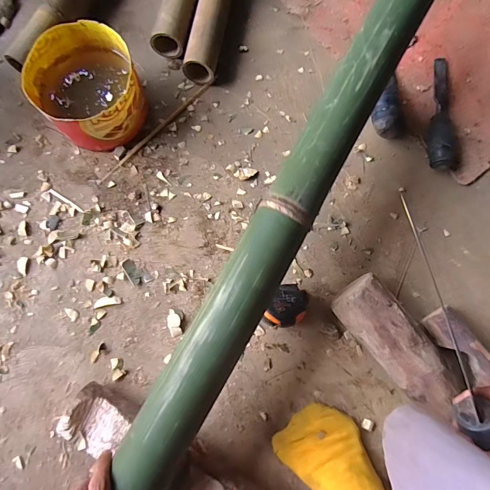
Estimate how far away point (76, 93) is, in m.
0.49
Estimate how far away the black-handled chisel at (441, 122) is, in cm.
56.7
